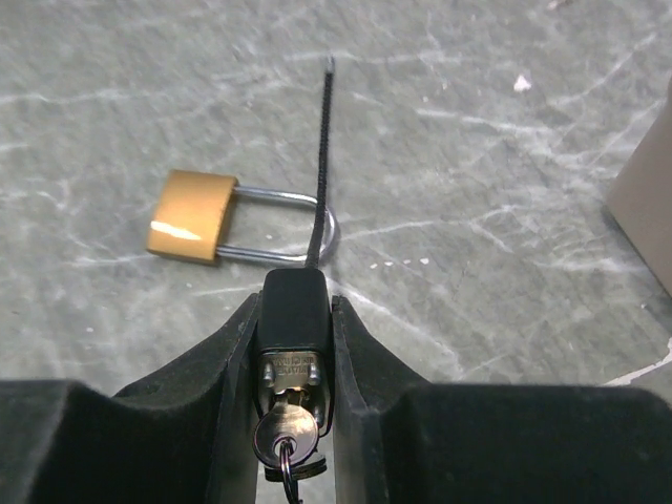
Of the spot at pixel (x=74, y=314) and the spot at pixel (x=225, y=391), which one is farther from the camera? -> The spot at pixel (x=74, y=314)
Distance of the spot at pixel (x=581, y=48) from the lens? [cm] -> 30.2 cm
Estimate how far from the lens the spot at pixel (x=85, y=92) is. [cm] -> 33.7 cm
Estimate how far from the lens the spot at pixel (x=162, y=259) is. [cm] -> 28.6 cm
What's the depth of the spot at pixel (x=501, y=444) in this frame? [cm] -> 3.1 cm
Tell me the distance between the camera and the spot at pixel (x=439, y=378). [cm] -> 24.7 cm
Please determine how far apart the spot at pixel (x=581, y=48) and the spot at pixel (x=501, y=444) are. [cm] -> 34.2 cm
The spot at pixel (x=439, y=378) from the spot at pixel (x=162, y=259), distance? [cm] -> 18.2 cm
